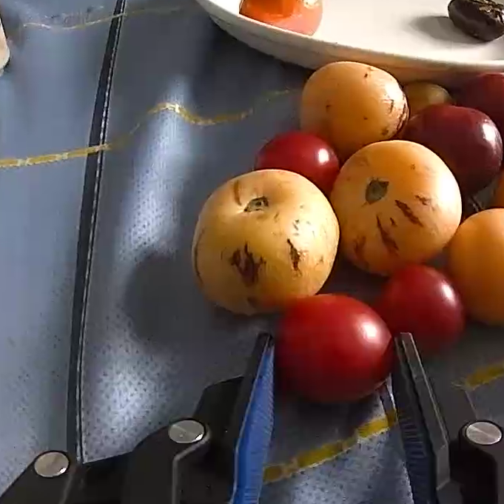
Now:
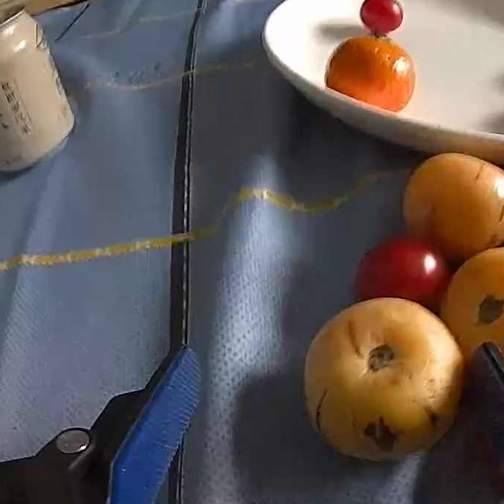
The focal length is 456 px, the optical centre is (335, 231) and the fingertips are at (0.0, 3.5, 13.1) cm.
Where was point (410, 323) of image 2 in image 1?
[289, 182]
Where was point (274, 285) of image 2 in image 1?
[180, 182]
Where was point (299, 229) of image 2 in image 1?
[206, 137]
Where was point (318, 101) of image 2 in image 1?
[231, 28]
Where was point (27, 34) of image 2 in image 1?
out of view
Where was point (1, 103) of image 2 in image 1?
out of view
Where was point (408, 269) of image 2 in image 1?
[301, 159]
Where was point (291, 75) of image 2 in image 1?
[209, 6]
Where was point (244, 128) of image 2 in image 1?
[164, 58]
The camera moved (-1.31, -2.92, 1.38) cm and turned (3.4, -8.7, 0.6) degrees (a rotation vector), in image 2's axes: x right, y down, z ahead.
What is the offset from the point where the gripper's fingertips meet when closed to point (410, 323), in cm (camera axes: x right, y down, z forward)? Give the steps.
In image 1: (289, 182)
Lens distortion: small
Without the rotation = (289, 182) rotated by (-3.4, 8.7, -0.6) degrees = (358, 210)
Parallax in y = 210 − 323 = -113 px
Pixels from centre = 210 − 231 = -21 px
Depth = (focal length × move down − pixels from centre × move ahead) / parallax = (456 × (-2.92) − (-21) × 1.38) / (-113) = (-1331.52 − (-28.98)) / (-113) = -1302.54 / (-113) = 11.5 cm
Right of the camera = (x − centre x) × depth / focal length = (410 − 335) × 11.5 / 456 = 1.9 cm
Down from the camera = (y − centre y) × depth / focal length = (323 − 231) × 11.5 / 456 = 2.3 cm
From the fingertips = (right, down, depth) − fingertips = (1.9, 2.3, 11.5) − (0.0, 3.5, 13.1) = (1.9, -1.2, -1.6) cm
Would the fingertips close on that exact spot? maybe
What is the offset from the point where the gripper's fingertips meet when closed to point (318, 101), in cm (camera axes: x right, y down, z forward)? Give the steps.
In image 1: (231, 28)
Lens distortion: too large to triangulate
Depth by eye ≈ 21.0 cm
Right of the camera = (x − centre x) × depth / focal length = (318 − 335) × 21.0 / 456 = -0.8 cm
Down from the camera = (y − centre y) × depth / focal length = (101 − 231) × 21.0 / 456 = -6.0 cm
From the fingertips = (right, down, depth) − fingertips = (-0.8, -6.0, 21.0) − (0.0, 3.5, 13.1) = (-0.8, -9.5, 7.9) cm
Would the fingertips close on that exact spot? no
